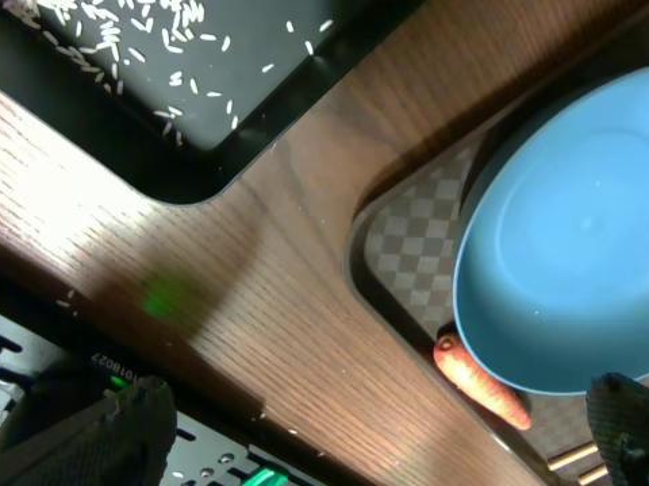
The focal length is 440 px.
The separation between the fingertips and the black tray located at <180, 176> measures 0.149 m.
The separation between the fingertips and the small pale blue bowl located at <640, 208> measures 0.244 m.
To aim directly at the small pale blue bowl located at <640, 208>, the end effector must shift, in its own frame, down.
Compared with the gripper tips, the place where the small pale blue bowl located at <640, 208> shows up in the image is higher.
